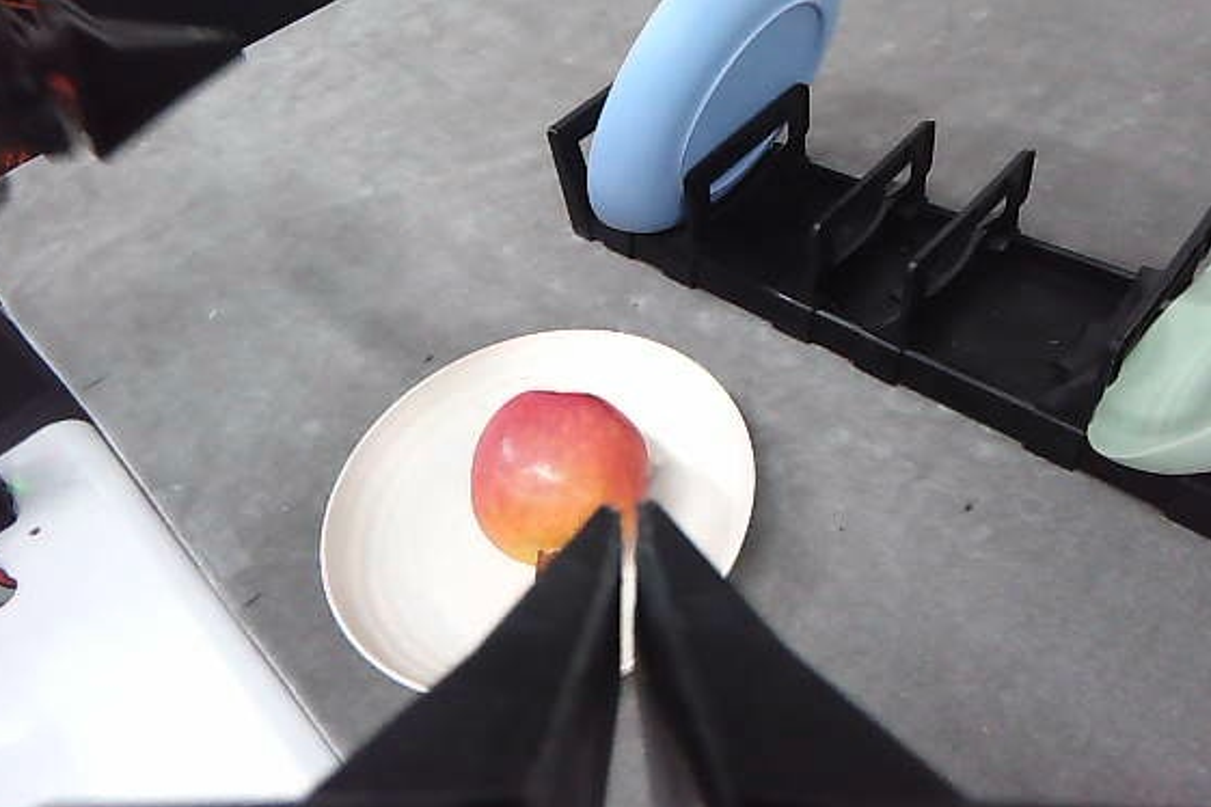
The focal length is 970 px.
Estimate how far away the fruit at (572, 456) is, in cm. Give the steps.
True size ≈ 7.6 cm
Opposite edges: (474, 509), (634, 424)
Size in the image = √((634 − 474)² + (509 − 424)²) = 181 px
Depth = focal length × true size / size in the image = 970 × 7.6 / 181 = 40.7 cm
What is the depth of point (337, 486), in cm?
46.7
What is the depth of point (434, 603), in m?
0.434
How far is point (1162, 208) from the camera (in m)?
0.545
